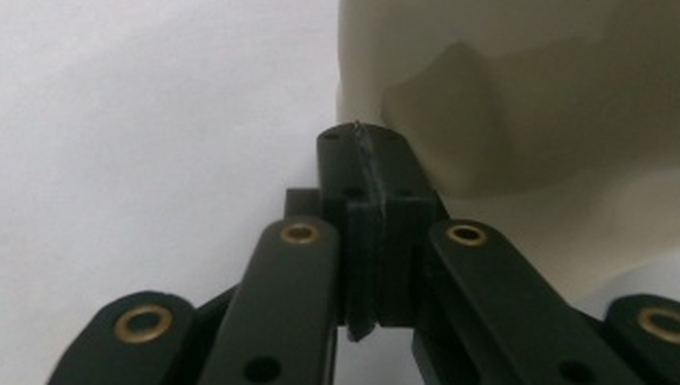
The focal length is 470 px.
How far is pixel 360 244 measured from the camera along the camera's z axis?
0.091 meters

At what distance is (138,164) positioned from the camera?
145mm

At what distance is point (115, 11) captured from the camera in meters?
0.173

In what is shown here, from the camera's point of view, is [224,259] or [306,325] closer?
[306,325]

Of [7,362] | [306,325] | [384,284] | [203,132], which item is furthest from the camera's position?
[203,132]

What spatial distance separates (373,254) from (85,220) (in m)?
0.093

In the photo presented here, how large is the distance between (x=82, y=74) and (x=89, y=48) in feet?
0.038

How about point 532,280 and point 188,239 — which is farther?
point 188,239

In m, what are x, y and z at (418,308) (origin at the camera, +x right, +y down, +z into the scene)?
(0.015, 0.023, 0.091)

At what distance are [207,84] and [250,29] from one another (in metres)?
0.029

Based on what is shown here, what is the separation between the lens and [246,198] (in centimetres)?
14.1

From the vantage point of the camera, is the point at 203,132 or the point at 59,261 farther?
the point at 203,132

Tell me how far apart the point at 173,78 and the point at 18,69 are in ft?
0.181

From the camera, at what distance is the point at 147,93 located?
157 millimetres

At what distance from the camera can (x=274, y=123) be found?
15.2cm

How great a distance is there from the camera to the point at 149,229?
5.32 inches

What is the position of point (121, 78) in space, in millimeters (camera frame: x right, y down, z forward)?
(-75, -39, 159)

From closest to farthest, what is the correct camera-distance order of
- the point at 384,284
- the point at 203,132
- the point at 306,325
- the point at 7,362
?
the point at 306,325, the point at 384,284, the point at 7,362, the point at 203,132

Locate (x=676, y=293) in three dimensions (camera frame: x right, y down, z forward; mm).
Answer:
(92, 28, 130)

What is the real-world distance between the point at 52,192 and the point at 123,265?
0.115 feet

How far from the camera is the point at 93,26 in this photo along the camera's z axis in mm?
169

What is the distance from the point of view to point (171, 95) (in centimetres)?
15.7
